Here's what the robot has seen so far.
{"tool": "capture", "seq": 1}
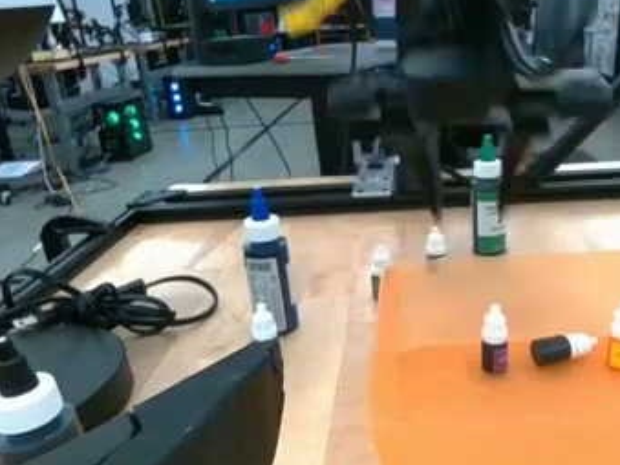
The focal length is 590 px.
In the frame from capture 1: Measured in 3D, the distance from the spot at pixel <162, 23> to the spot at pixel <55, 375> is 4.2 m.
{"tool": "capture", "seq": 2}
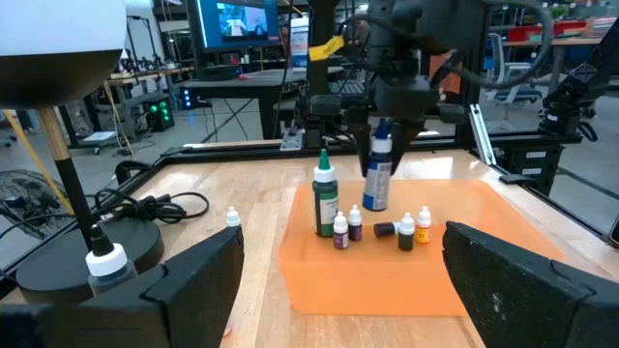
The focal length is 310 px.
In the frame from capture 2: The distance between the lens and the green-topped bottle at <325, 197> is 0.4 m.
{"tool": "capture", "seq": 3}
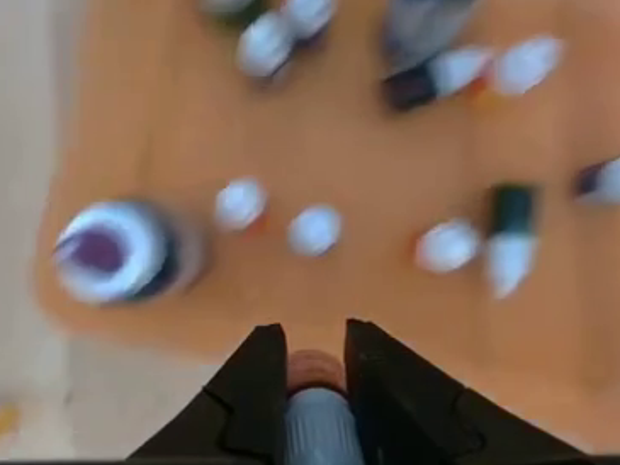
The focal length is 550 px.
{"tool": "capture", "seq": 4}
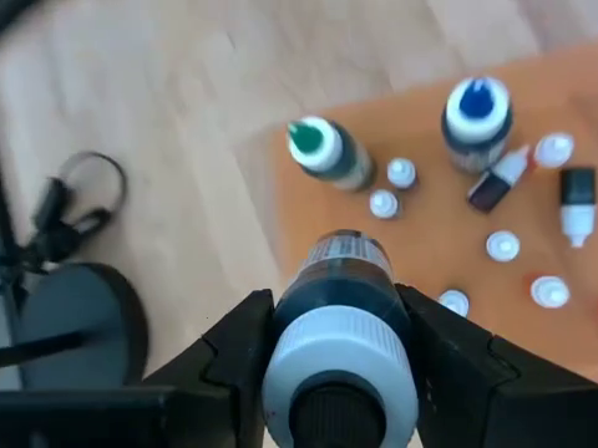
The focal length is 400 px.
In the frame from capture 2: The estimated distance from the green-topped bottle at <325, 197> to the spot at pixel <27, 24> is 0.3 m.
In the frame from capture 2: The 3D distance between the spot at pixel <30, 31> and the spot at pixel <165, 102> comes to 4.0 m.
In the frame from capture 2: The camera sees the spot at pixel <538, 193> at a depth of 0.5 m.
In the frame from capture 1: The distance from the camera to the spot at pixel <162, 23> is 4.3 m.
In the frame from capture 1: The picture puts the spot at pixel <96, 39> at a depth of 3.9 m.
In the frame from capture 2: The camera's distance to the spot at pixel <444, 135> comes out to 0.8 m.
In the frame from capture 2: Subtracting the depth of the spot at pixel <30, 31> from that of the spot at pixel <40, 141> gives 3.1 m.
